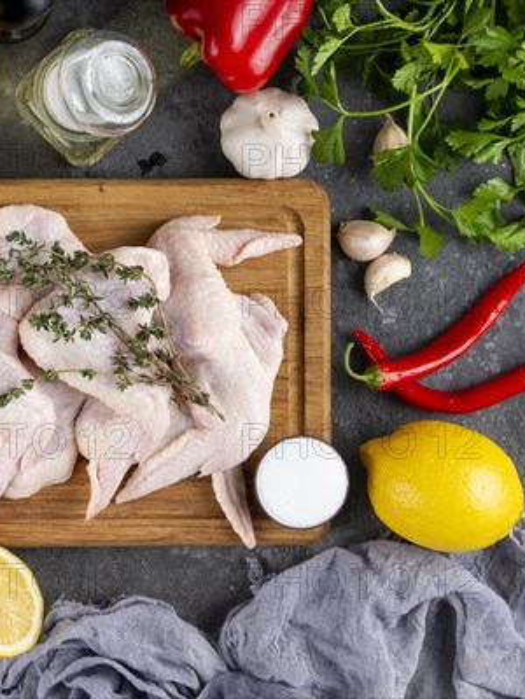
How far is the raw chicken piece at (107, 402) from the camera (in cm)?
83.4
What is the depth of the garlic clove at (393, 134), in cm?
89.4
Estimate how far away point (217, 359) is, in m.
0.85
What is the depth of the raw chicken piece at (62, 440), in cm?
85.3
